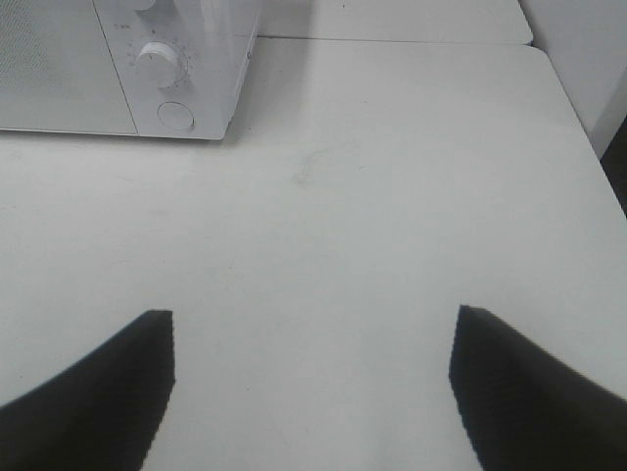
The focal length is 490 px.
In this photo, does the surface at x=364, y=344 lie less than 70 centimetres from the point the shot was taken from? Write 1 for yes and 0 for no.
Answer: 1
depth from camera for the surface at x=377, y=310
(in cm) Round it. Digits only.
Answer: 41
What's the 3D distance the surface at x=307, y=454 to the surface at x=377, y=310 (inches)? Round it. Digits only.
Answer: 5
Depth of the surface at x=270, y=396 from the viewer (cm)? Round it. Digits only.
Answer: 36
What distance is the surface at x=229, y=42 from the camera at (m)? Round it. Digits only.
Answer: 0.52
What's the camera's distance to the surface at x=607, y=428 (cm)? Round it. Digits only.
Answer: 7
